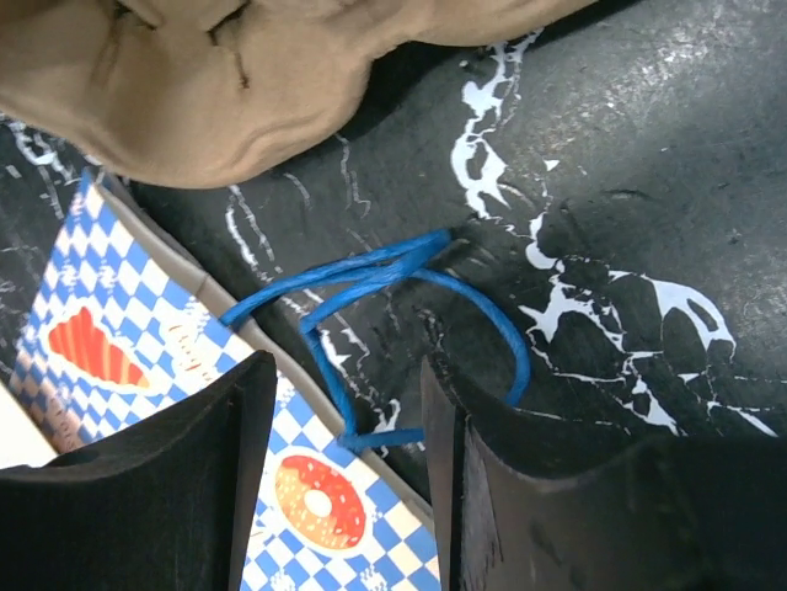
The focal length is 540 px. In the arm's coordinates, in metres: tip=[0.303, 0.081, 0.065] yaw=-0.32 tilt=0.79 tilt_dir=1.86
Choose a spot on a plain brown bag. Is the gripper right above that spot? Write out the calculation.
Plain brown bag: pixel (192, 89)
Spot straight below the gripper: (421, 317)
Offset right in the picture: about -0.077 m
Offset up in the picture: about 0.080 m
Picture right, in the arm's axes = (cos(yaw), sin(yaw)) = (cos(-0.32), sin(-0.32)) = (0.949, -0.315)
Picture up, in the arm's axes = (-sin(yaw), cos(yaw)) = (0.315, 0.949)
Move = offset right * picture right + offset up * picture up = -0.077 * (0.949, -0.315) + 0.080 * (0.315, 0.949) = (-0.048, 0.100) m
Goal = tip + move = (0.303, 0.081) + (-0.048, 0.100) = (0.255, 0.181) m
Distance to move = sqrt((-0.048)^2 + 0.100^2) = 0.111 m
Lined up (within 0.02 m)? 0.111 >= 0.02, so no
